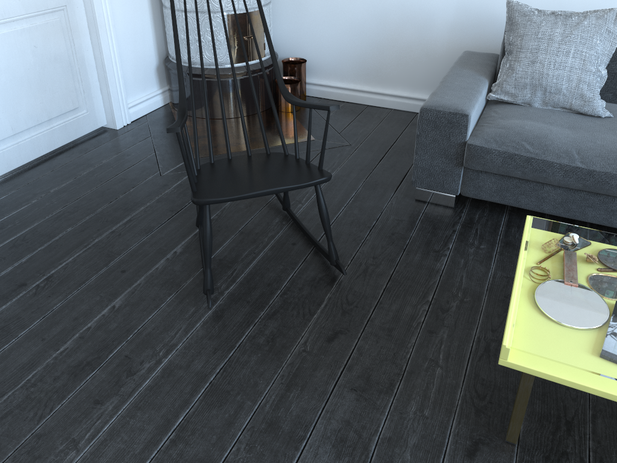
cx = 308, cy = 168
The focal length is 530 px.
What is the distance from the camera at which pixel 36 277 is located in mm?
2052

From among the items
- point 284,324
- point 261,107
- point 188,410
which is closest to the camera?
point 188,410

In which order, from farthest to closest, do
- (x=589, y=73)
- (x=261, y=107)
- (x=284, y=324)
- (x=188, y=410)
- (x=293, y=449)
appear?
(x=261, y=107) > (x=589, y=73) > (x=284, y=324) > (x=188, y=410) > (x=293, y=449)

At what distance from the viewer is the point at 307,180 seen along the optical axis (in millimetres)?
1916

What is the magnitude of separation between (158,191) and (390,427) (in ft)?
5.37

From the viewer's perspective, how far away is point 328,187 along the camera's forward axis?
267 centimetres

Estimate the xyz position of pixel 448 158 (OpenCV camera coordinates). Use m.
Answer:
(0.62, -0.04, 2.37)

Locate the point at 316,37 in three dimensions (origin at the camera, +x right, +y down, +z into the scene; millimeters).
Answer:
(56, -904, 3660)

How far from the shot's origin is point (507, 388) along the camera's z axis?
158 cm

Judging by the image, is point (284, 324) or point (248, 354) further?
point (284, 324)

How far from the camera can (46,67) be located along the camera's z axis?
9.41ft

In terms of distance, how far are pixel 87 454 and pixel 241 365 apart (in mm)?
478

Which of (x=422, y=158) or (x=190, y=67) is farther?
(x=422, y=158)

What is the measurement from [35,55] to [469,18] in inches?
96.6

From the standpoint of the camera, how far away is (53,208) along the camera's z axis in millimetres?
2496

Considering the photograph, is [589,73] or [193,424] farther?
[589,73]

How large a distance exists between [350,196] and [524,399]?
1368 mm

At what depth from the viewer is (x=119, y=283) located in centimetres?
202

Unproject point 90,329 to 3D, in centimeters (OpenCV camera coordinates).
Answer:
(-74, 55, 181)

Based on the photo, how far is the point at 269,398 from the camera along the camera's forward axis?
5.11 ft

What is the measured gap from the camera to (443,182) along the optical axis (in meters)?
2.43

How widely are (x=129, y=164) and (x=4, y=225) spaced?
70cm

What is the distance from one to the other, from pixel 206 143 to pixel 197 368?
5.55 ft
